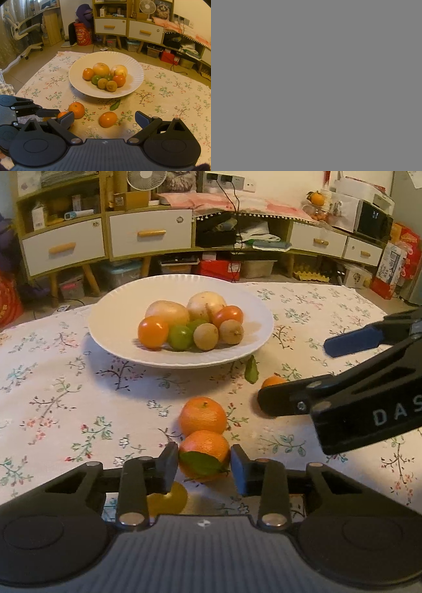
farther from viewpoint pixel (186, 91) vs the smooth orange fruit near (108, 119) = pixel (186, 91)
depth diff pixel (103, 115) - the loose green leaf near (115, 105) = -39 mm
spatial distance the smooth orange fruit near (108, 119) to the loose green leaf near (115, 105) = 55 mm
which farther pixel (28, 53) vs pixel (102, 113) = pixel (28, 53)
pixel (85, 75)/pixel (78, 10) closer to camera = pixel (85, 75)
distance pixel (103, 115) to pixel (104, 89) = 72 mm
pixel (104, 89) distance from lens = 245 mm
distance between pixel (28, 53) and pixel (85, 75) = 1817 mm
